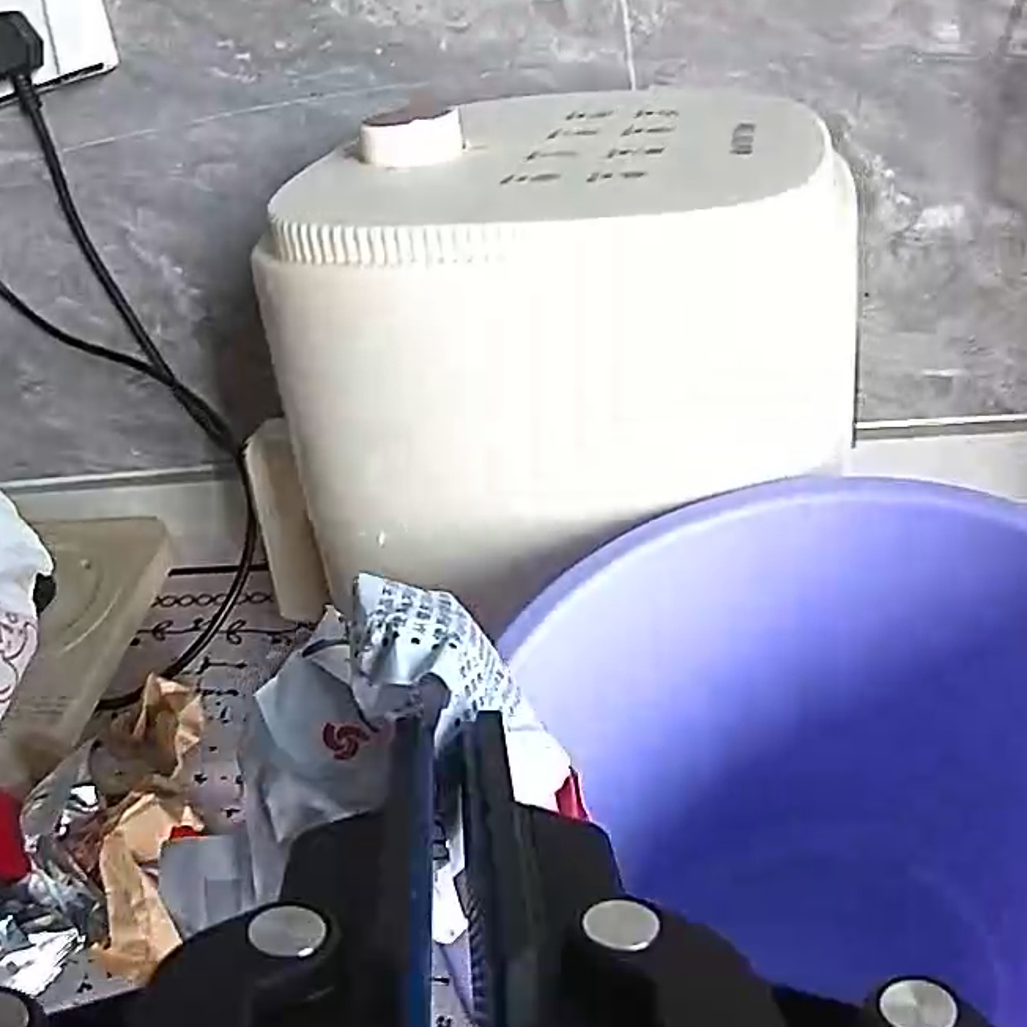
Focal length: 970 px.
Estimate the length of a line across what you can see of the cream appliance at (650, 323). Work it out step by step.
Real span ≈ 19.1 cm
Opposite edges: (284, 414), (858, 272)
Apparent span = √((858 − 284)² + (414 − 272)²) = 591 px
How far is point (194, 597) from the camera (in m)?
0.568
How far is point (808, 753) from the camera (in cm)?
29.9
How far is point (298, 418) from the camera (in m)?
0.329
